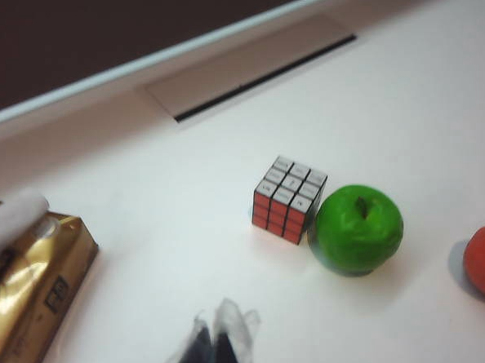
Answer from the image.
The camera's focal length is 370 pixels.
Input: Is a small leftward camera yaw a good way to centre the apple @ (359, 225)?
Output: no
Input: For someone looking through this camera's viewfinder, is the gold tissue box @ (29, 289) on their right or left?
Output: left
Input: Suppose the apple moved straight down the image without any sideways drift. Would it end up in the left half of the frame?
Output: no
